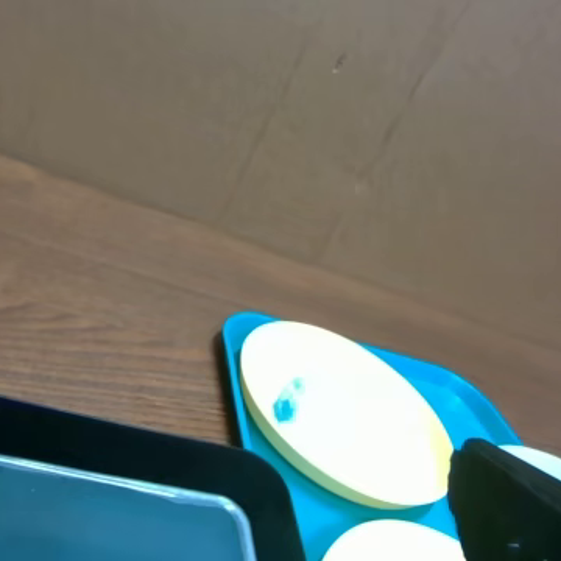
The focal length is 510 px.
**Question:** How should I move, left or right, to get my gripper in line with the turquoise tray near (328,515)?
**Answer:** right

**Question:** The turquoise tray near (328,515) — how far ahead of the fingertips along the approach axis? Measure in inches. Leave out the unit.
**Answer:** 6.0

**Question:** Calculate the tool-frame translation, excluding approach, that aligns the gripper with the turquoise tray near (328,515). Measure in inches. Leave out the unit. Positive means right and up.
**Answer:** (3.0, -8.0)

